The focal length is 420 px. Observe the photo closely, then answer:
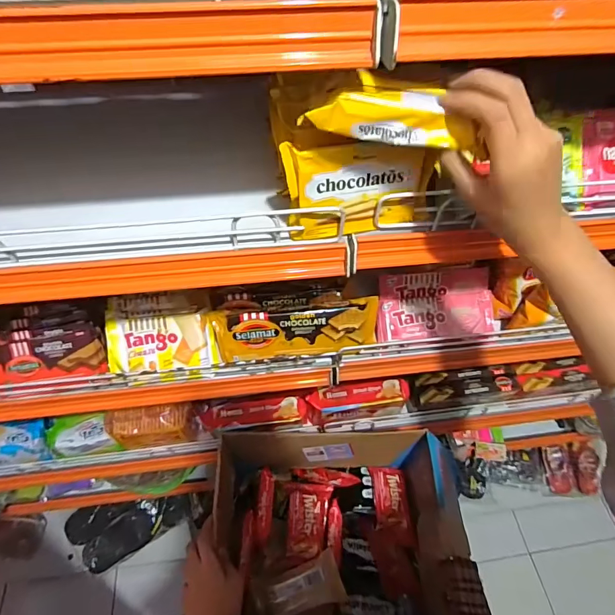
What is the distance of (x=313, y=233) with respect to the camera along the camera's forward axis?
0.399m

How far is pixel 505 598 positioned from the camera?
121.6 centimetres

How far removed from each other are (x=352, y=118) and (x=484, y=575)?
1426mm

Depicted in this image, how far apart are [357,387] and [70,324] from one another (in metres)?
0.490

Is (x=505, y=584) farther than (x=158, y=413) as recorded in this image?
Yes

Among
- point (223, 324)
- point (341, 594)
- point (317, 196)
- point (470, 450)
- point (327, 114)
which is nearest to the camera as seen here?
point (327, 114)

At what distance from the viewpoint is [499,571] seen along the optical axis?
4.092 ft

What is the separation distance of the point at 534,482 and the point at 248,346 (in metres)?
1.109

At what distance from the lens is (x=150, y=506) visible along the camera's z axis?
44.25 inches

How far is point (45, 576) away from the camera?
1199 mm

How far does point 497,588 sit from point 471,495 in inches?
12.07

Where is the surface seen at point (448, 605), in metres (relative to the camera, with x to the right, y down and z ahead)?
(0.179, 0.379, 0.531)

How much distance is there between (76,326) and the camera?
56.1 cm

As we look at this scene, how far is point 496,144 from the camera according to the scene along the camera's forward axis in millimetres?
278

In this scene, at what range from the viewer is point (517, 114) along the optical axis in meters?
0.271

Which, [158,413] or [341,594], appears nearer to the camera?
[341,594]

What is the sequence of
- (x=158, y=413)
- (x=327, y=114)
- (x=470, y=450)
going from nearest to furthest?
(x=327, y=114), (x=158, y=413), (x=470, y=450)

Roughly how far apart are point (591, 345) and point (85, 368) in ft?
1.899

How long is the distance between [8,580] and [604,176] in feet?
5.273

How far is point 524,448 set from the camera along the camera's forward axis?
1.261 m

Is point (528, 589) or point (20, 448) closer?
point (20, 448)

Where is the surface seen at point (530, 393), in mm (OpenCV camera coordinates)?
(455, 175, 849)

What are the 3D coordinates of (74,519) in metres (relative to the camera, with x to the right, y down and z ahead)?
(-0.614, 0.558, 1.097)
